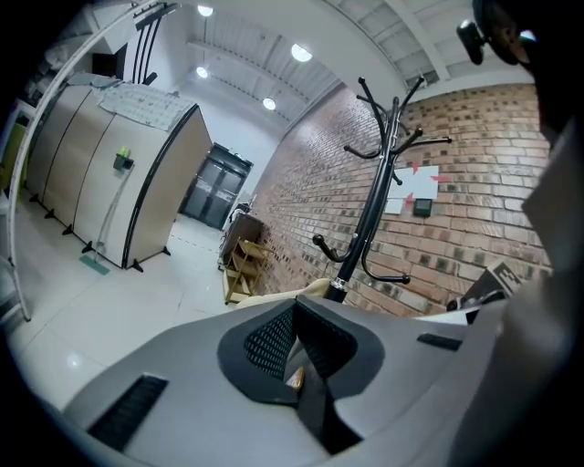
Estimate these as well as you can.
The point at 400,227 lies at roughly 57.2 cm from the camera.
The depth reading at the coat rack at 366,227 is 30.3 cm.
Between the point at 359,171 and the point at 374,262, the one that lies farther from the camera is the point at 359,171.
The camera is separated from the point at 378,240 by 64.7 cm.
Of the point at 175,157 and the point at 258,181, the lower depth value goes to the point at 175,157.
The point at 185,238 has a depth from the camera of 242.8 cm.
